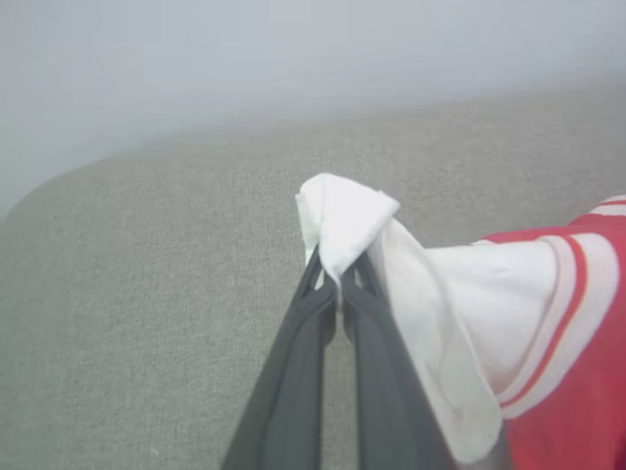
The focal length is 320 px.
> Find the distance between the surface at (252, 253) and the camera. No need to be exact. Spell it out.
Twenty-seven centimetres
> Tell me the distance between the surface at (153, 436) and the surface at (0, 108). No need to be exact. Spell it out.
Fifty centimetres
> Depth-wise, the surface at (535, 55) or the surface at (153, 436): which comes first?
The surface at (153, 436)
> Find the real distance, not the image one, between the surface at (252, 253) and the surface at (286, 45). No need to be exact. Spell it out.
Twenty-nine centimetres
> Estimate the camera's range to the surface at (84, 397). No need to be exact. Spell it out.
Twenty-three centimetres
